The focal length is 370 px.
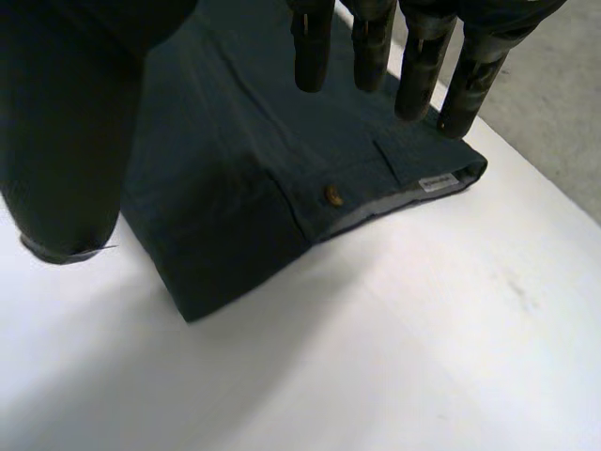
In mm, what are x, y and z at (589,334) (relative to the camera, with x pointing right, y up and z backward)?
(291, -112, -365)

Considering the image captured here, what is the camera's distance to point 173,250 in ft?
0.71

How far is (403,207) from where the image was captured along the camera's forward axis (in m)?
0.34

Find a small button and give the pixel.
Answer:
[331, 195]

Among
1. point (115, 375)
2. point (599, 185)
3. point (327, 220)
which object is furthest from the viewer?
point (599, 185)

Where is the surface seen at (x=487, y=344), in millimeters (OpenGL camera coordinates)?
(147, -94, -284)

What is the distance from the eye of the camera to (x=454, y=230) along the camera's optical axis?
0.36m

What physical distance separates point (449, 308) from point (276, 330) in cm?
15.1

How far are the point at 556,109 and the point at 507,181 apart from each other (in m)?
0.20

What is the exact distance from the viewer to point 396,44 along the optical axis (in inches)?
27.89

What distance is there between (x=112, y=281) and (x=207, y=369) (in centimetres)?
6.7

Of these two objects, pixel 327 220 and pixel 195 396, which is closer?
pixel 195 396

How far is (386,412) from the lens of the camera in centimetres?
21.1

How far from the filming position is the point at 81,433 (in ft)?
0.49

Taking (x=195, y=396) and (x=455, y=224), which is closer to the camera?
(x=195, y=396)

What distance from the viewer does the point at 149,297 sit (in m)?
0.19

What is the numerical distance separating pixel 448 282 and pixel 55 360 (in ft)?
0.90

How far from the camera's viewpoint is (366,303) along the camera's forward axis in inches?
9.97
